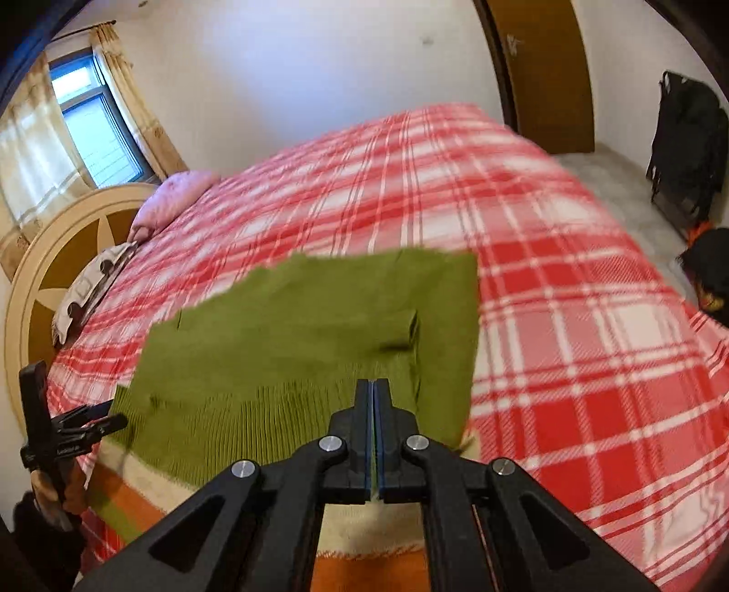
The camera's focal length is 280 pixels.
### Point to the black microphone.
Not found.

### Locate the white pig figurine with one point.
No white pig figurine visible.

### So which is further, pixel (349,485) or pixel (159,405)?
Pixel (159,405).

